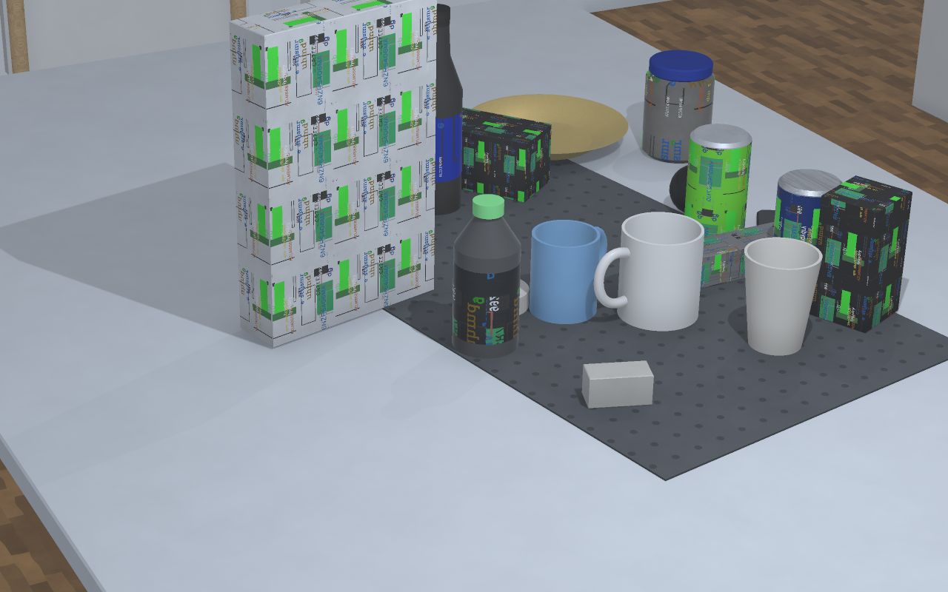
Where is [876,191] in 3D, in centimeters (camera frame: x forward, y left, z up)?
(198.3, -39.8, 10.4)

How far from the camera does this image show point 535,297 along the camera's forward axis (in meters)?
2.006

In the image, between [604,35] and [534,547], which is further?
[604,35]

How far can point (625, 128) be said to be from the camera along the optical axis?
2.422 meters

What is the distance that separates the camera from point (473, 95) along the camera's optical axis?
8.500 ft

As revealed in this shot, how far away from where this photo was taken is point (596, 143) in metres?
2.420

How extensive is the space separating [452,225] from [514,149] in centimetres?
11.7

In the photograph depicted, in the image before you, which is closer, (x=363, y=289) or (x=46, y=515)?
(x=46, y=515)

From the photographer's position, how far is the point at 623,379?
6.034 feet

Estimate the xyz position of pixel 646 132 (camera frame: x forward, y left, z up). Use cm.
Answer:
(239.6, -20.6, 19.6)

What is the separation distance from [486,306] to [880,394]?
0.379m

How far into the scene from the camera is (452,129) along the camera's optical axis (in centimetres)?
220.0

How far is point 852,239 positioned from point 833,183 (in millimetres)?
83

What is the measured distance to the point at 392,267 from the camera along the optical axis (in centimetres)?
201.5

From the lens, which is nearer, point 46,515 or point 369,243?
point 46,515

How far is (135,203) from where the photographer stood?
2.257 m

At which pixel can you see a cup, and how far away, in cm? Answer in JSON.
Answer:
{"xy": [779, 292], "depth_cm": 191.0}

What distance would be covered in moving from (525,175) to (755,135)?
1.212 ft
